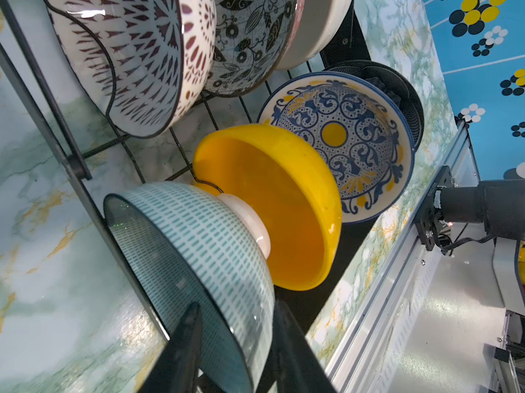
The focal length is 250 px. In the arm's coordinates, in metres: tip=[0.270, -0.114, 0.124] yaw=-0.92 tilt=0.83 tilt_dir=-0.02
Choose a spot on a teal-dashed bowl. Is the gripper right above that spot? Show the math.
Teal-dashed bowl: at (192, 241)
Where the gripper would land: (232, 316)
Offset right in the picture ≈ -0.013 m
Offset up in the picture ≈ 0.026 m
Picture right, in the arm's axes = (cos(yaw), sin(yaw)) = (cos(-0.92), sin(-0.92)) = (0.606, -0.796)
Picture up, in the arm's axes = (-sin(yaw), cos(yaw)) = (0.796, 0.606)
Move = offset right × picture right + offset up × picture up = -0.013 × (0.606, -0.796) + 0.026 × (0.796, 0.606) = (0.013, 0.026) m
Goal = tip + move = (0.270, -0.114) + (0.013, 0.026) = (0.283, -0.088) m
Length of the move = √(0.013² + 0.026²) = 0.029 m
Lined up (within 0.02 m)? 0.029 ≥ 0.02, so no
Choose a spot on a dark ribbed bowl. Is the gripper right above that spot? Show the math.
Dark ribbed bowl: at (406, 91)
Where the gripper would land: (232, 316)
Offset right in the picture ≈ 0.174 m
Offset up in the picture ≈ 0.131 m
Picture right, in the arm's axes = (cos(yaw), sin(yaw)) = (cos(-0.92), sin(-0.92)) = (0.606, -0.796)
Picture up, in the arm's axes = (-sin(yaw), cos(yaw)) = (0.796, 0.606)
Move = offset right × picture right + offset up × picture up = 0.174 × (0.606, -0.796) + 0.131 × (0.796, 0.606) = (0.210, -0.059) m
Goal = tip + move = (0.270, -0.114) + (0.210, -0.059) = (0.480, -0.173) m
Length of the move = √(0.210² + (-0.059)²) = 0.218 m
Lined up (within 0.02 m)? 0.218 ≥ 0.02, so no
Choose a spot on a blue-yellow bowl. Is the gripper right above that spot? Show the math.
Blue-yellow bowl: at (363, 145)
Where the gripper would land: (232, 316)
Offset right in the picture ≈ 0.161 m
Offset up in the picture ≈ 0.093 m
Picture right, in the arm's axes = (cos(yaw), sin(yaw)) = (cos(-0.92), sin(-0.92)) = (0.606, -0.796)
Picture up, in the arm's axes = (-sin(yaw), cos(yaw)) = (0.796, 0.606)
Move = offset right × picture right + offset up × picture up = 0.161 × (0.606, -0.796) + 0.093 × (0.796, 0.606) = (0.172, -0.072) m
Goal = tip + move = (0.270, -0.114) + (0.172, -0.072) = (0.442, -0.186) m
Length of the move = √(0.172² + (-0.072)²) = 0.186 m
Lined up (within 0.02 m)? 0.186 ≥ 0.02, so no
